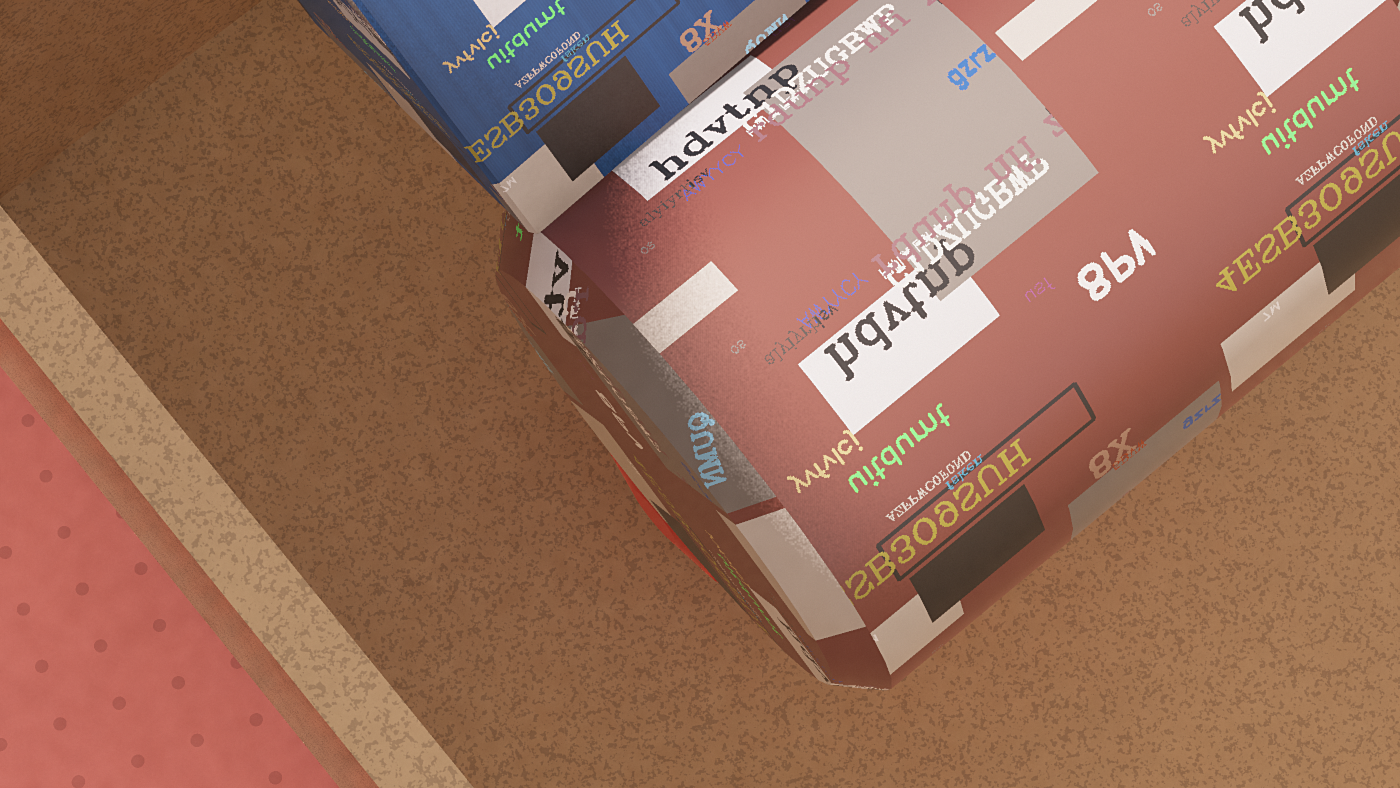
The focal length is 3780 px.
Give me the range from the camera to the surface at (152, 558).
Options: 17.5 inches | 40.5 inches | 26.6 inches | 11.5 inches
26.6 inches
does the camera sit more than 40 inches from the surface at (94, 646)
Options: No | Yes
No
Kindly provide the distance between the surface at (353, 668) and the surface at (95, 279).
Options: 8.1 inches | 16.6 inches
8.1 inches
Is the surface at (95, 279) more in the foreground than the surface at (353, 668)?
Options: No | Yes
No
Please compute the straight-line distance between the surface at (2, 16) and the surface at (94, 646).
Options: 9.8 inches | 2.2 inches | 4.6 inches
4.6 inches
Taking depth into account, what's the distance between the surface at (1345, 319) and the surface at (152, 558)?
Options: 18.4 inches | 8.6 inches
8.6 inches
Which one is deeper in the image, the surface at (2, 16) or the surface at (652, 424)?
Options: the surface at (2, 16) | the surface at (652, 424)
the surface at (2, 16)
